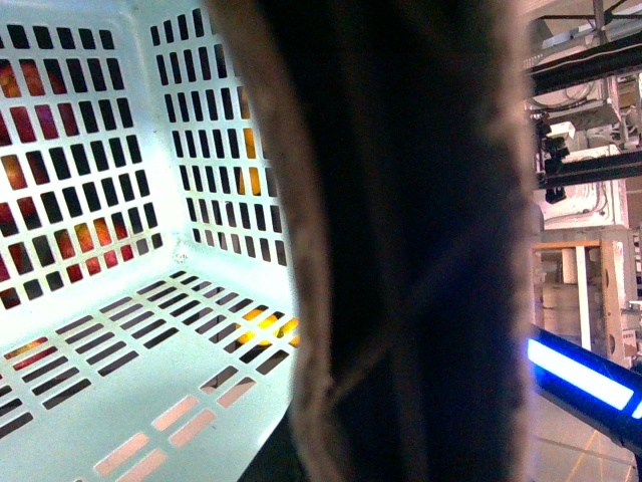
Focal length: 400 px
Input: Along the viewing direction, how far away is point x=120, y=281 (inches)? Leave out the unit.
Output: 12
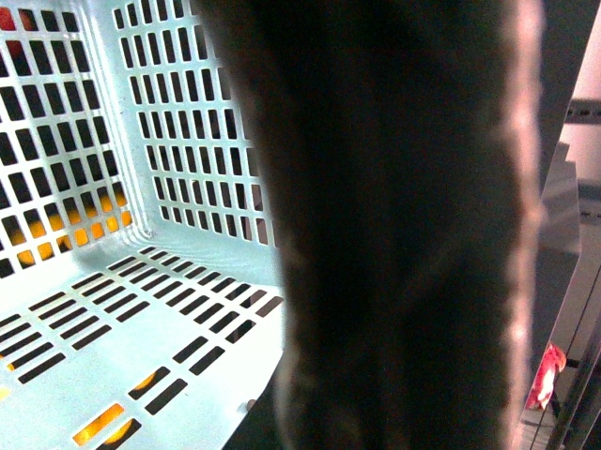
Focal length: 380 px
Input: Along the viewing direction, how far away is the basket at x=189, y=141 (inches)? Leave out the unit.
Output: 11
